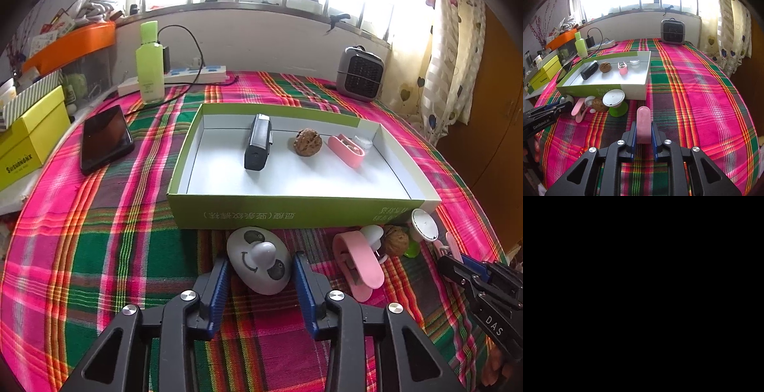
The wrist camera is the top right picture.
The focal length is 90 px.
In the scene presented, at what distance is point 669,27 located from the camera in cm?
31.2

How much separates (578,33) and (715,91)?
568 mm

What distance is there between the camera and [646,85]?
0.143 m

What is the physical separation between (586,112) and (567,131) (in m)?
0.058

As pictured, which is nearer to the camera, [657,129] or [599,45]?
[657,129]

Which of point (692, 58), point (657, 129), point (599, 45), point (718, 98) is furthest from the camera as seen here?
point (599, 45)

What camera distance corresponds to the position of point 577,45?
307mm

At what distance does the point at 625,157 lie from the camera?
2.52 inches

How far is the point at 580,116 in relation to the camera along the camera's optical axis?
137mm

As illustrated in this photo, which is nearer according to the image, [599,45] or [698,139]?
[698,139]

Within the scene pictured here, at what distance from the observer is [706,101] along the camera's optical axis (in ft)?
0.483

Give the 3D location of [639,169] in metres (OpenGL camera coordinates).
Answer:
(-0.004, -0.084, -0.091)

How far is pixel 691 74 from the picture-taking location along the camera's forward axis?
0.663ft

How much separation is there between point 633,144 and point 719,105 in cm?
17.5

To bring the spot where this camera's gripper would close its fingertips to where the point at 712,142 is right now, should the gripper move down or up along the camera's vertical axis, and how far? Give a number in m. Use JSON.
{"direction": "down", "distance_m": 0.025}

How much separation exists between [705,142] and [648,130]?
0.087 metres

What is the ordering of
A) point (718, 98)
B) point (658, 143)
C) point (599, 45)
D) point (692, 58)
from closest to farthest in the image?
point (658, 143)
point (718, 98)
point (692, 58)
point (599, 45)

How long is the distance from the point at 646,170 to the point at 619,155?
52 mm

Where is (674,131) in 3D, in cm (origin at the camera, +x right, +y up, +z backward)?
(4.5, -4.3, -12.0)

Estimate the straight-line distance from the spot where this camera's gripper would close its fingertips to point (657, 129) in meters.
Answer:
0.034

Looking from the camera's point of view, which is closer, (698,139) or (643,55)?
(698,139)

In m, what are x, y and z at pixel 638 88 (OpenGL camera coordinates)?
(-0.006, 0.019, -0.138)

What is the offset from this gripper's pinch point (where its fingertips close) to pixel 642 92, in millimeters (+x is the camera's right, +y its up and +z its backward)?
(-2, 51, -14)

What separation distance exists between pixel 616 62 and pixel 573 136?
23.1 centimetres

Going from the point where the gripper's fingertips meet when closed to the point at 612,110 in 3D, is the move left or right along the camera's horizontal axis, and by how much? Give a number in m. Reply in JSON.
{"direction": "left", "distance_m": 0.051}

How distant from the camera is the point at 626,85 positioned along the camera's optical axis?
136 mm

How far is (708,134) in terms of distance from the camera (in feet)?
0.353
